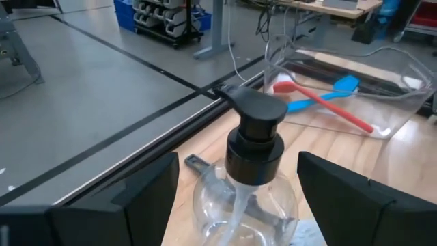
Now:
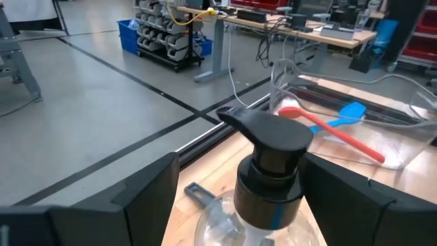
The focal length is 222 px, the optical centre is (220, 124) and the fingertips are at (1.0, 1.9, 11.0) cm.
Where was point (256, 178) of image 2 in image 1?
[242, 144]
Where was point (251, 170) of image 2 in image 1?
[238, 137]
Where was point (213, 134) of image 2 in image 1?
[211, 109]
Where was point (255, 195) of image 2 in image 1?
[242, 158]
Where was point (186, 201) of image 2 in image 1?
[186, 171]
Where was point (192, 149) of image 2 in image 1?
[191, 124]
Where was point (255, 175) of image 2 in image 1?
[241, 142]
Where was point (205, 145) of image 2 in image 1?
[203, 120]
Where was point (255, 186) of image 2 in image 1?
[242, 151]
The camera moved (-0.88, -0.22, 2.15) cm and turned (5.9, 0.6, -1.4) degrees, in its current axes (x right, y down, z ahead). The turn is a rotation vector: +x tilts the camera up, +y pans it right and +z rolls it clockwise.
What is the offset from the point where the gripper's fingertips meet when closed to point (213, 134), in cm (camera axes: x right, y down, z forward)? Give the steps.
In image 1: (211, 109)
Lens distortion: small
Without the rotation = (211, 109) rotated by (-5.9, -0.6, 1.4) degrees = (209, 132)
Shift in x = 209 - 213 = -4 px, too small to triangulate
Depth by eye: about 37.7 cm
Right of the camera = (x - centre x) * depth / focal length = (213 - 220) * 37.7 / 222 = -1.2 cm
Down from the camera = (y - centre y) * depth / focal length = (134 - 124) * 37.7 / 222 = 1.7 cm
Offset = (right, down, depth) - fingertips = (-1.2, 1.7, 37.7) - (1.0, 1.9, 11.0) = (-2.2, -0.2, 26.7) cm
Would closing now pinch that exact spot? no
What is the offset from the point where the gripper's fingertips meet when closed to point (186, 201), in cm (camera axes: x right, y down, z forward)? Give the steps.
In image 1: (186, 171)
Lens distortion: small
Without the rotation = (186, 171) rotated by (-5.9, -0.6, 1.4) degrees = (181, 195)
Shift in y = 195 - 201 = -6 px, too small to triangulate
Depth by eye: about 27.7 cm
Right of the camera = (x - centre x) * depth / focal length = (186 - 220) * 27.7 / 222 = -4.2 cm
Down from the camera = (y - centre y) * depth / focal length = (201 - 124) * 27.7 / 222 = 9.6 cm
Offset = (right, down, depth) - fingertips = (-4.2, 9.6, 27.7) - (1.0, 1.9, 11.0) = (-5.2, 7.7, 16.7) cm
Would closing now pinch that exact spot? no
